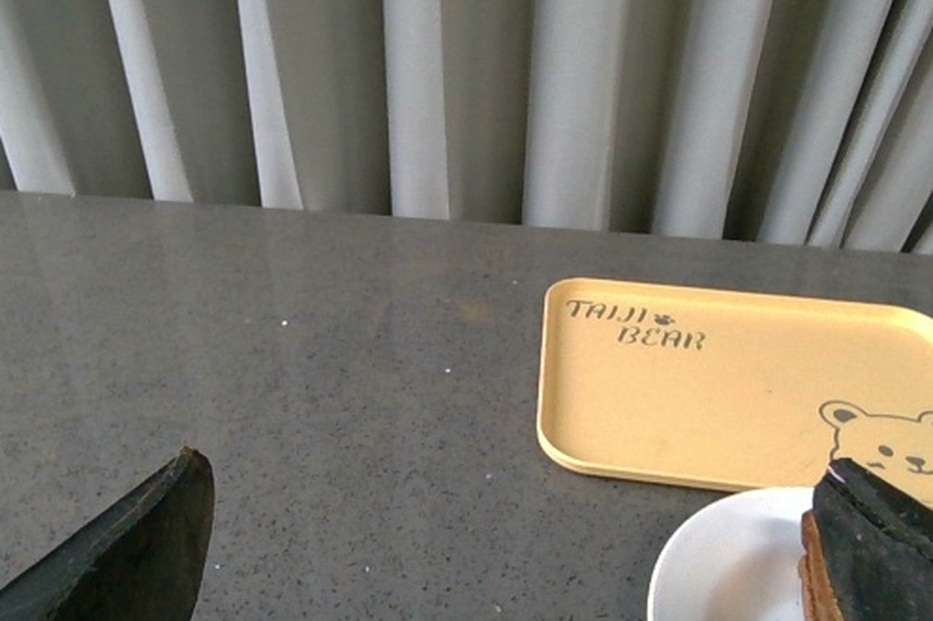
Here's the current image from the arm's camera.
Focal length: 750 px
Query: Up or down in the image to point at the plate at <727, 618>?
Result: down
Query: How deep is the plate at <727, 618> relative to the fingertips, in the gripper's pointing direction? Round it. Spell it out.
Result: six inches
